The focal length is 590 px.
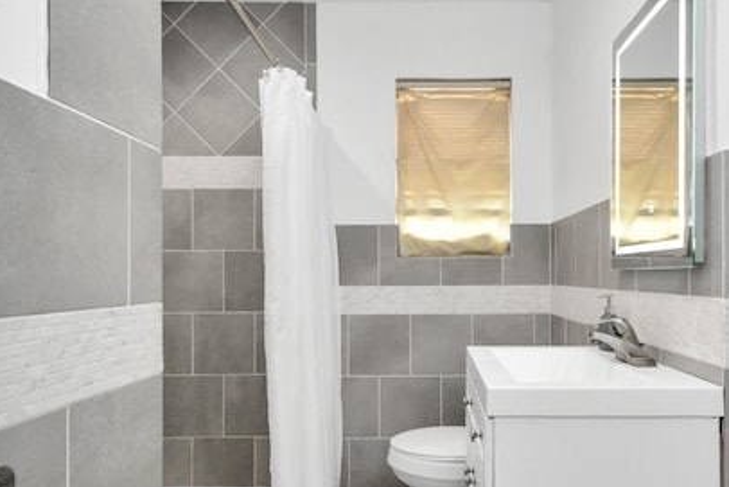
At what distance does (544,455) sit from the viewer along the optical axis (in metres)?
1.18

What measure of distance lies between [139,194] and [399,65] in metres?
2.10

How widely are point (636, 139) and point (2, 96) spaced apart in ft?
4.84

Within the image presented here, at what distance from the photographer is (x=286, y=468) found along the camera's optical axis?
2.18 m

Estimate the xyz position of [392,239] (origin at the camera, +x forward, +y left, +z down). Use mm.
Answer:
(2916, -147, -16)

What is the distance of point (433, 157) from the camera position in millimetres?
2981

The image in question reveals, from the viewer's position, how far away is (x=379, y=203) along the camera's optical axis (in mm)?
2931

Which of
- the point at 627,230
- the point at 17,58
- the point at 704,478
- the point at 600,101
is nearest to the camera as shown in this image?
the point at 17,58

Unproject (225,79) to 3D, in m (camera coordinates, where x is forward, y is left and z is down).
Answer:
(3.03, 0.67, -0.80)

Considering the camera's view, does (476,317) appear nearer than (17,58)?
No

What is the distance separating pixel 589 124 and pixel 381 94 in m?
1.13

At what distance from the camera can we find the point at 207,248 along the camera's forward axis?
9.78 feet

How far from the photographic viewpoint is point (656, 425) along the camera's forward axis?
3.81 ft

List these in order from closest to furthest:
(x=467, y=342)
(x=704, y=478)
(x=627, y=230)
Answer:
(x=704, y=478) → (x=627, y=230) → (x=467, y=342)

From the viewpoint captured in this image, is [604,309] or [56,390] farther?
[604,309]

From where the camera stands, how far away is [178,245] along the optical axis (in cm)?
300

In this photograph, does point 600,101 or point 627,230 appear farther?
point 600,101

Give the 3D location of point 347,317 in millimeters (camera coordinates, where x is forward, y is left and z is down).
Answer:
(2923, 74, 366)

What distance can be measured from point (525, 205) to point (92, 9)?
2.27 m

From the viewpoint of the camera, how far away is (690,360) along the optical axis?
1.32 meters

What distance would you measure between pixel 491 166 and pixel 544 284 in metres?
0.66

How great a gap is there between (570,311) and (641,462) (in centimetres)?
133

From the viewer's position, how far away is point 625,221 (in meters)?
1.69
